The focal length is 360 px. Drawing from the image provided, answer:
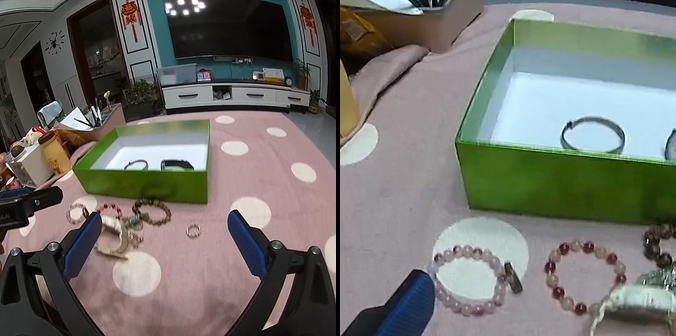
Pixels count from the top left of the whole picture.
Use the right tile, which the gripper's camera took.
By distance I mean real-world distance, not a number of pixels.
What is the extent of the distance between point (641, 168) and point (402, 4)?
364 millimetres

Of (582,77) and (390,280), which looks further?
(582,77)

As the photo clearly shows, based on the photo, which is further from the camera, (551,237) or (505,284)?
(551,237)

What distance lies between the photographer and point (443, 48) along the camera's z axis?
464mm

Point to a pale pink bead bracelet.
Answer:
(470, 281)

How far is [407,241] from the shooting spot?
268 millimetres

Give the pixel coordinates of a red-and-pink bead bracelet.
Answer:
(583, 276)

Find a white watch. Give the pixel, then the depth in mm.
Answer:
[643,333], 207 mm

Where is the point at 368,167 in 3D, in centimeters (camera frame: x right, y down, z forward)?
(-13.6, -0.1, 32.4)

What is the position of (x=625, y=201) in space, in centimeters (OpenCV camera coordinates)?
(8.5, 2.5, 24.8)

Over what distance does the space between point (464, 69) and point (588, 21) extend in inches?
8.99

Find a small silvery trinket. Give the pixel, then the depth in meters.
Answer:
(666, 279), 0.220 meters

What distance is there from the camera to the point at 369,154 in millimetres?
335

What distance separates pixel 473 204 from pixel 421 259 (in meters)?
0.060

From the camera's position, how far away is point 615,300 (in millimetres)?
193

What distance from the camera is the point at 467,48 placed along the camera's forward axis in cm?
47.2

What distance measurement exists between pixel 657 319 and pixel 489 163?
158 mm

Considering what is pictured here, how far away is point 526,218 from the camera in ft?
0.913

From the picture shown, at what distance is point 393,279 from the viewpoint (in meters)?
0.245

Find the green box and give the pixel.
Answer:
(634, 197)

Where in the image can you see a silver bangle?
(592, 135)

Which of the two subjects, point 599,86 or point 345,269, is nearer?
point 345,269

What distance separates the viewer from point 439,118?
1.207ft
